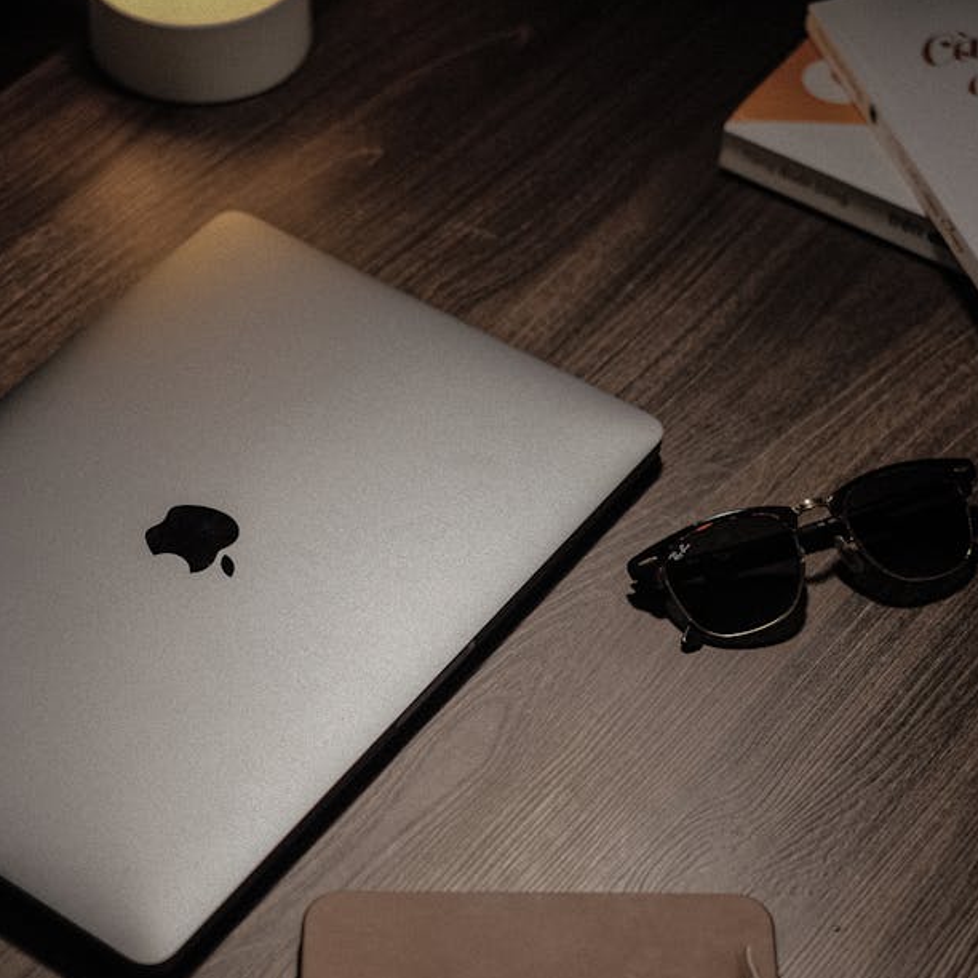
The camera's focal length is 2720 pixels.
Determine the physical width of the sunglasses lens @ (735, 574). Use inches. Number only. -> 1.9
what is distance of the sunglasses lens @ (735, 574) to the camera
Use inches. Number only. -> 38.9
